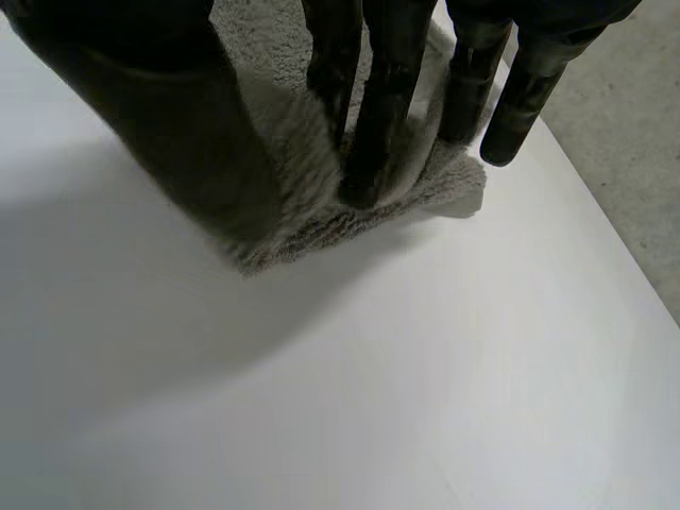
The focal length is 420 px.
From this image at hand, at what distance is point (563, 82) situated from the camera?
0.56m

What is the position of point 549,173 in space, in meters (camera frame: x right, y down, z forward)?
(0.243, -0.089, 0.474)

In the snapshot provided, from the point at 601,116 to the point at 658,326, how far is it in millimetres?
275

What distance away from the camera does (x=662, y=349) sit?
0.45 m

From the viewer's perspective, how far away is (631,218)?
0.56 meters

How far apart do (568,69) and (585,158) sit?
121 mm

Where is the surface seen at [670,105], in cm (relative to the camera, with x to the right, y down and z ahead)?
(40.5, -17.7, 50.2)

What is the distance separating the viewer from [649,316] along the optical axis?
474 millimetres

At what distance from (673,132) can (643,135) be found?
1.15 inches

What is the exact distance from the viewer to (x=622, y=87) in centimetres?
52.6

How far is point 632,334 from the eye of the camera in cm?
39.3

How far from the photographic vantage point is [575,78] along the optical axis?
0.55 m

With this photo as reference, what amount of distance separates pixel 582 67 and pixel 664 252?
0.27 metres

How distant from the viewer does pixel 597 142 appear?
1.829 ft

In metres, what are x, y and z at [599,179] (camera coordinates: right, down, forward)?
(0.359, -0.099, 0.566)

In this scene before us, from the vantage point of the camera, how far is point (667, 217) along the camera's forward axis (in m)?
0.53
